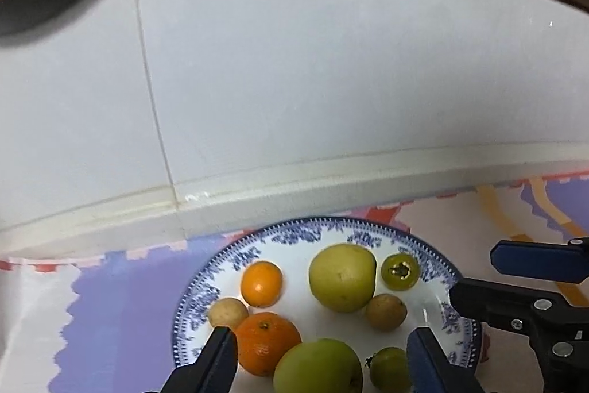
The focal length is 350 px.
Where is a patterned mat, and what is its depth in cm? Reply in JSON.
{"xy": [96, 313], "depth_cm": 25.3}
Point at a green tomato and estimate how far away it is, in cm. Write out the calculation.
Position in the image: (400, 272)
Edge pixels: (394, 254), (406, 290)
Size in the image = sqrt((406 - 394)^2 + (290 - 254)^2) = 38 px
Physical size ≈ 2.9 cm
Depth = focal length * physical size / size in the image = 350 * 2.9 / 38 = 26.7 cm
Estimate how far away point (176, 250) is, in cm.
30.4
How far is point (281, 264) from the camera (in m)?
0.294
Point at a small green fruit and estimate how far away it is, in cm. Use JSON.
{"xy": [389, 370], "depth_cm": 18.8}
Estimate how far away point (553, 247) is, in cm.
14.7
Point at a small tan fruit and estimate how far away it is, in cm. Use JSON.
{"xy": [228, 313], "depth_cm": 22.7}
